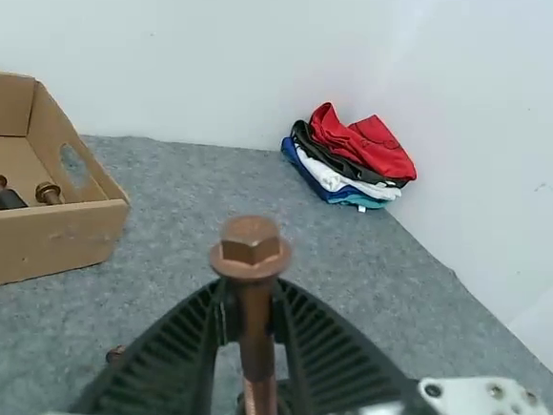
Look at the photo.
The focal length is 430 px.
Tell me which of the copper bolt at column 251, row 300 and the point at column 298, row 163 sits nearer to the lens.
the copper bolt at column 251, row 300
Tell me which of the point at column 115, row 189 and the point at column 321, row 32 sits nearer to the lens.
the point at column 115, row 189
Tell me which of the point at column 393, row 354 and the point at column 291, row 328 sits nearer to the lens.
the point at column 291, row 328
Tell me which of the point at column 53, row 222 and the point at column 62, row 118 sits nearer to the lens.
the point at column 53, row 222
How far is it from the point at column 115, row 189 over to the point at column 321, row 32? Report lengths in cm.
approximately 42.5 cm
